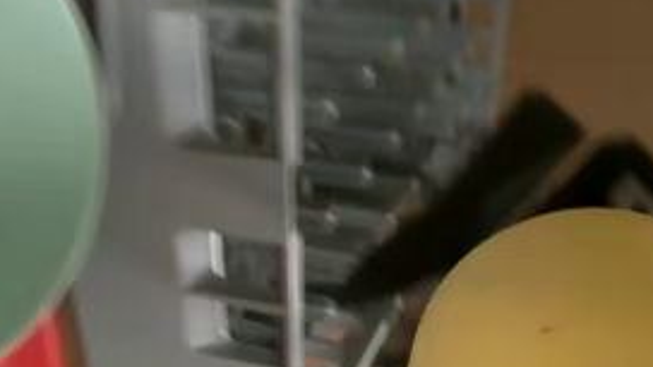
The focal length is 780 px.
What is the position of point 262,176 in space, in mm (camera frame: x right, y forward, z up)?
(-23, 289, 2)

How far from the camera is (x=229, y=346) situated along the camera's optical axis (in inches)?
13.13

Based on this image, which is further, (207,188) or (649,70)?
(649,70)

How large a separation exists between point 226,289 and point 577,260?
0.235m

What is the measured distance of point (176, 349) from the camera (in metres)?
0.337

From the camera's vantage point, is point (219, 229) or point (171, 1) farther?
point (219, 229)

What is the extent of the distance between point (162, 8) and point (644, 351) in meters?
0.233

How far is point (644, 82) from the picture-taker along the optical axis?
774 millimetres

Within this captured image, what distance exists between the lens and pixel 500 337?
0.086 meters

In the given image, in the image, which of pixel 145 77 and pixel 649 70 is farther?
pixel 649 70

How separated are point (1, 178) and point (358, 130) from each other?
0.269 m

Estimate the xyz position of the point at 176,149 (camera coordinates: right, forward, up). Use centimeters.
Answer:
(-5.5, 29.4, 1.2)

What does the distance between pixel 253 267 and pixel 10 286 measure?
9.5 centimetres

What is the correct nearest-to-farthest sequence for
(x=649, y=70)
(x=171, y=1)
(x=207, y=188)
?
(x=171, y=1) → (x=207, y=188) → (x=649, y=70)

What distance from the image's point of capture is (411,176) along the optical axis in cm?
52.2

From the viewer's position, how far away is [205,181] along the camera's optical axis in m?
0.296

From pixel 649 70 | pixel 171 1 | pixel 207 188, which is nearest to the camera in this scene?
pixel 171 1

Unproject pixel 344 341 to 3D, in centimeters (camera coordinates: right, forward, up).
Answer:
(1.1, 44.0, -9.1)

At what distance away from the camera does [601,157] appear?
8.16 inches

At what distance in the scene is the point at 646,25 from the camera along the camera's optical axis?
75.3 centimetres

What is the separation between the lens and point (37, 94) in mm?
253

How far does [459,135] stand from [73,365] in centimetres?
42.1

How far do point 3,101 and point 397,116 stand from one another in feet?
1.026
